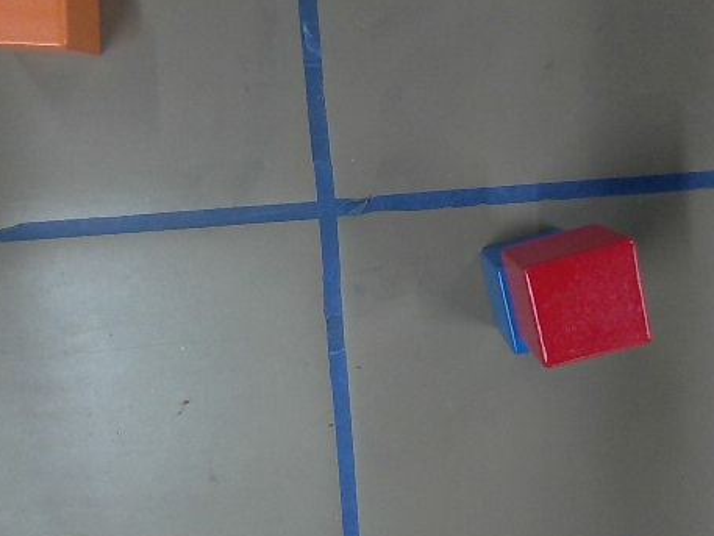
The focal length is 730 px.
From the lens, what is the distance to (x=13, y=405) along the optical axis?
42.8 cm

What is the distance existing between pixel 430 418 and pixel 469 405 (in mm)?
24

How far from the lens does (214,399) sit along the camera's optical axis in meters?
0.429

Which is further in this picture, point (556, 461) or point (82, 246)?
point (556, 461)

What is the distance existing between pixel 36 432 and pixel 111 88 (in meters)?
0.209

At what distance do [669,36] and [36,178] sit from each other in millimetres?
348

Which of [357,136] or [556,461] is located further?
[556,461]

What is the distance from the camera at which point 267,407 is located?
1.413 feet

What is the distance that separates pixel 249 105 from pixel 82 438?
22.3 cm

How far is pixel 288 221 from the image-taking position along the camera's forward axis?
40.8 centimetres

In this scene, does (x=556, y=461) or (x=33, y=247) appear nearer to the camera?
(x=33, y=247)

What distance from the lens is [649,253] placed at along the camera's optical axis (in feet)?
1.361

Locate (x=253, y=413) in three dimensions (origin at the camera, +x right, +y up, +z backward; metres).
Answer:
(-0.062, -0.087, -0.431)

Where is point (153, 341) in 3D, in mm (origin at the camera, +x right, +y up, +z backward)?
(-119, -43, -421)

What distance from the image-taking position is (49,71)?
0.390m

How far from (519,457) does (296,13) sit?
0.285m

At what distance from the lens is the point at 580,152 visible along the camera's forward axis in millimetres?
403

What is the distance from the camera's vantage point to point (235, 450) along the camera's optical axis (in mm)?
436

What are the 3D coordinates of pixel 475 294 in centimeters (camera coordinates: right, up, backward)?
(6.8, -1.5, -41.8)

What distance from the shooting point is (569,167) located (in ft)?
1.327

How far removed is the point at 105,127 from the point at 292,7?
0.392 ft
